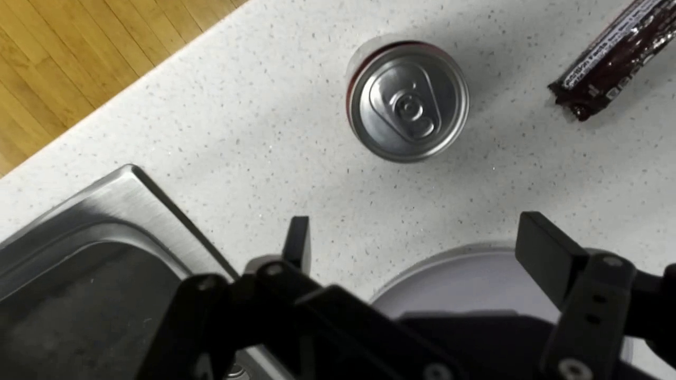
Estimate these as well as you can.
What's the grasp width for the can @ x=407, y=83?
5.5 cm
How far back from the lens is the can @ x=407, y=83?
17.1 cm
